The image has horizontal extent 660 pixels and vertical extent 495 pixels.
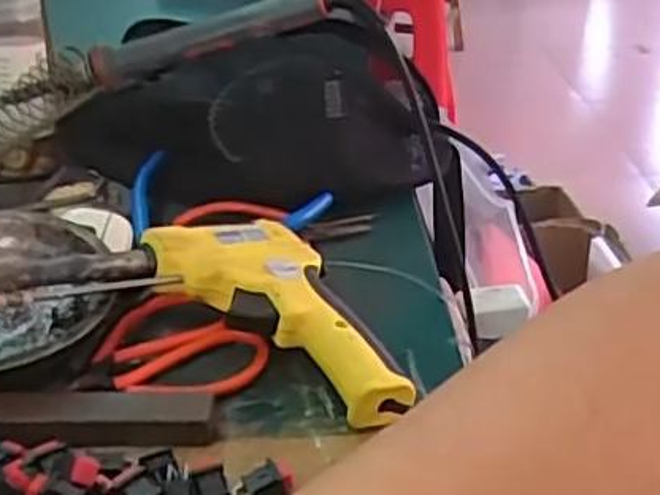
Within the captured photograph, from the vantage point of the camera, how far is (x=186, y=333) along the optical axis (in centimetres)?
45.7

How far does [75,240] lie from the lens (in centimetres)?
48.0

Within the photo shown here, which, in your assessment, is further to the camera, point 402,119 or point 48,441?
point 402,119

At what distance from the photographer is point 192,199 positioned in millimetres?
584

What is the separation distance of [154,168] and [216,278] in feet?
0.515

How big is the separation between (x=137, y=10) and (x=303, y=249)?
0.654 m

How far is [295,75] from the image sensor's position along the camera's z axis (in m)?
0.574

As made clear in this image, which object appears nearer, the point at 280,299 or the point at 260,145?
the point at 280,299

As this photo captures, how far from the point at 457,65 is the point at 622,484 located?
2561 mm

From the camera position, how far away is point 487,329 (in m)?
0.585

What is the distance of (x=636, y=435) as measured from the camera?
26.6 cm

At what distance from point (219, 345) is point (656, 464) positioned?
24.3 cm

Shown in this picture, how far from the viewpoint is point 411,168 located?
58.4cm

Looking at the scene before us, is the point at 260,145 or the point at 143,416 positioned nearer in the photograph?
the point at 143,416

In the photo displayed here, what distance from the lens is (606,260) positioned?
1.050m

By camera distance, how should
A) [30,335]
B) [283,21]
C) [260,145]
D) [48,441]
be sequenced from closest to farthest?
[48,441], [30,335], [283,21], [260,145]

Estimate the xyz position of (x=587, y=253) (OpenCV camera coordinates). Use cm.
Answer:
(31.5, 0.7, 109.4)

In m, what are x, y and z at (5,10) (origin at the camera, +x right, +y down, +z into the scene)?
(-0.199, -0.146, 0.564)

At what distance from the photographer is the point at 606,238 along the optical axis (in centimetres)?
107.0

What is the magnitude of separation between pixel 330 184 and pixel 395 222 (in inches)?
1.85

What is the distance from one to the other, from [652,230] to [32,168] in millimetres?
1956

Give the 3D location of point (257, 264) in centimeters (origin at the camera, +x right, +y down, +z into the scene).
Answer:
(-3.6, 0.8, 45.9)

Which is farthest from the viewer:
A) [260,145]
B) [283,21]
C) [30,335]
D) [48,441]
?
[260,145]
